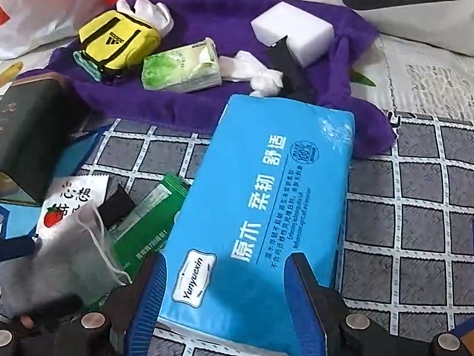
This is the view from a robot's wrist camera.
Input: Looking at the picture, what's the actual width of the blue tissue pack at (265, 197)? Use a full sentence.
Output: The breadth of the blue tissue pack at (265, 197) is about 8.5 centimeters.
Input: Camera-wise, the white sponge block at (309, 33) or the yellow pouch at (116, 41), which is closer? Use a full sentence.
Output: The nearer to the camera, of the white sponge block at (309, 33) and the yellow pouch at (116, 41), is the white sponge block.
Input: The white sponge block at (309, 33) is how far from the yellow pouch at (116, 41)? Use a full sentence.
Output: As the crow flies, the yellow pouch at (116, 41) to the white sponge block at (309, 33) is 21.9 centimeters.
